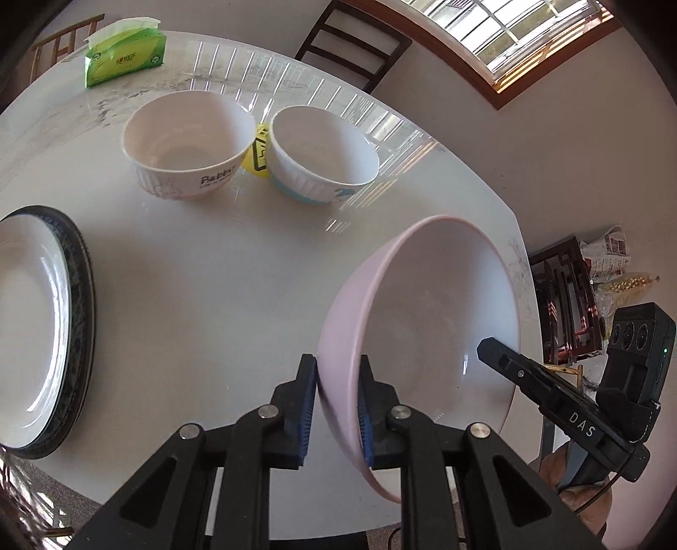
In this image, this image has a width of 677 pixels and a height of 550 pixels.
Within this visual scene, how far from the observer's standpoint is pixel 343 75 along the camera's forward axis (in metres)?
0.777

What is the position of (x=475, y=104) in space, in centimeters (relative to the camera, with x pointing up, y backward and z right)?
(83.3, -79.8, 62.8)

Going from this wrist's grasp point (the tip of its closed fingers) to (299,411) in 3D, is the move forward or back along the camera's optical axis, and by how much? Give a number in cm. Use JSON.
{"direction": "back", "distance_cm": 5.4}

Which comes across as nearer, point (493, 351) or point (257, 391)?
point (493, 351)

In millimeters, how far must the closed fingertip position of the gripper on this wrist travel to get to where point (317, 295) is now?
105

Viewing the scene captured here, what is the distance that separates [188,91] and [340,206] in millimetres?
206

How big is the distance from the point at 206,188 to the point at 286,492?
24.2 cm

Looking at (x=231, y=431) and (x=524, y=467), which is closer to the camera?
(x=524, y=467)

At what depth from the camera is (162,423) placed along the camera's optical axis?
5.34 inches

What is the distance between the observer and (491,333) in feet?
0.544

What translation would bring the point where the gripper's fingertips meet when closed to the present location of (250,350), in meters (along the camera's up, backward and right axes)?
(-0.009, -0.056, -0.063)

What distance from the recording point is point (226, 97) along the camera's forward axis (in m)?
0.171

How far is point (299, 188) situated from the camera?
20.8cm

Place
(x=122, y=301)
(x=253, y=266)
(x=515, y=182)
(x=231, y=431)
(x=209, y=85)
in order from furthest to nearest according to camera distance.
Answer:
(x=515, y=182) → (x=209, y=85) → (x=253, y=266) → (x=122, y=301) → (x=231, y=431)

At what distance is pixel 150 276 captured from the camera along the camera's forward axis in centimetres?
16.3

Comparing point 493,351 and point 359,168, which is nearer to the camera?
point 493,351

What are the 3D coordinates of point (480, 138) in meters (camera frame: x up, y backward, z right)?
(0.754, -0.956, 0.716)

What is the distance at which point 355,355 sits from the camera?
0.081 m

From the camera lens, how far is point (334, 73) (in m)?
0.770

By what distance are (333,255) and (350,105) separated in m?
0.328

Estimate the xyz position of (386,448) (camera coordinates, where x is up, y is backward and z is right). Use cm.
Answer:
(-4.4, -6.3, 1.5)

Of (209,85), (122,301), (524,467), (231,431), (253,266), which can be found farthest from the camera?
(209,85)

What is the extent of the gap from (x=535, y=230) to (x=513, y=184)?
0.590 metres

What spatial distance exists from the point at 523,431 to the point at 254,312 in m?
0.538

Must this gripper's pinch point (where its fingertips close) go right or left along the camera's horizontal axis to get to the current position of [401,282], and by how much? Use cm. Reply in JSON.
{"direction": "right", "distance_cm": 4.2}

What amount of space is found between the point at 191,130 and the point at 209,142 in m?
0.023

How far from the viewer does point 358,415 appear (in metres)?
0.080
